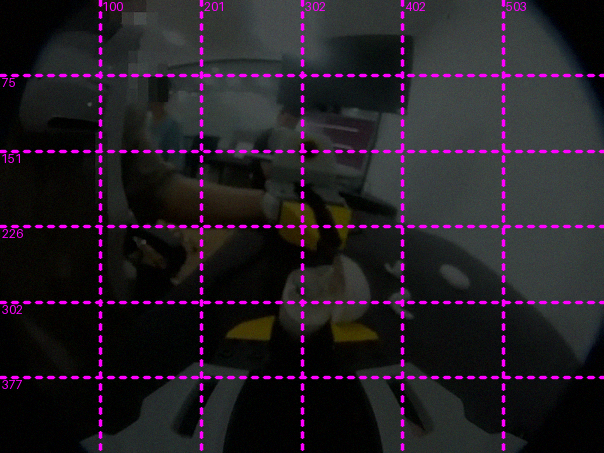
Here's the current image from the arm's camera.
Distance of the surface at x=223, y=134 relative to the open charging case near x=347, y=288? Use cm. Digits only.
307.7
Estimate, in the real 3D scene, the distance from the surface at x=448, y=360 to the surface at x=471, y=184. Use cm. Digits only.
79.5
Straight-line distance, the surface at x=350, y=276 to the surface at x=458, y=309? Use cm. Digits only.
20.0
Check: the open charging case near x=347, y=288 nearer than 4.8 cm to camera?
No
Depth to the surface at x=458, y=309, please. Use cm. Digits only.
17.8
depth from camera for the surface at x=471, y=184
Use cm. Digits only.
58.2
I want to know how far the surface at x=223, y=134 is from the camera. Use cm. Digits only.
255.8
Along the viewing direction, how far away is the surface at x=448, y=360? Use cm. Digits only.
10.0
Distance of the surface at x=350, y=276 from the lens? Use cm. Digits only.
10.1
